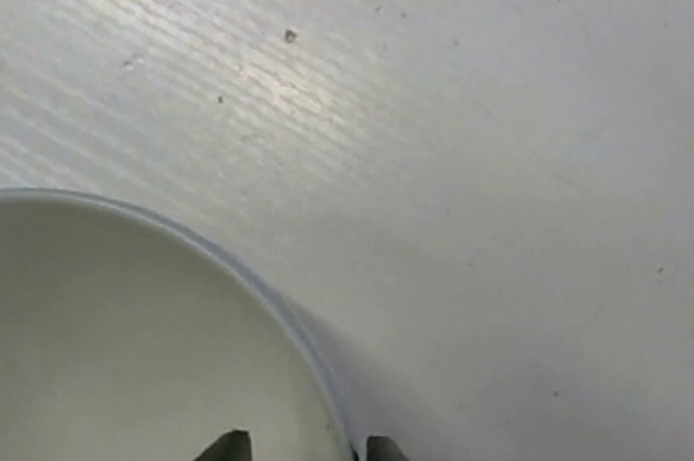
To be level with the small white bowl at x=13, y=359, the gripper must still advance 3 centimetres.
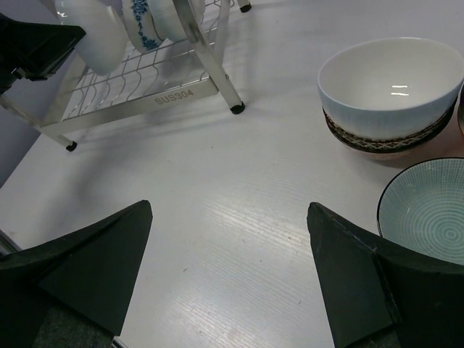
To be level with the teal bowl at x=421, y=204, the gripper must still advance 6 centimetres.
